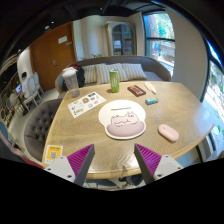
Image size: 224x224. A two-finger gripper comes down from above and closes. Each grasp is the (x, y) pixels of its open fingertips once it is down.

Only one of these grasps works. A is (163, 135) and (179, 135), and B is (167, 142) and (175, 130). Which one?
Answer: B

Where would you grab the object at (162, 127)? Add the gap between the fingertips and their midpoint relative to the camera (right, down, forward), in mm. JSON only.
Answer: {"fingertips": [[164, 140], [171, 127]], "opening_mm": 87, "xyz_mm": [243, 94, 311]}

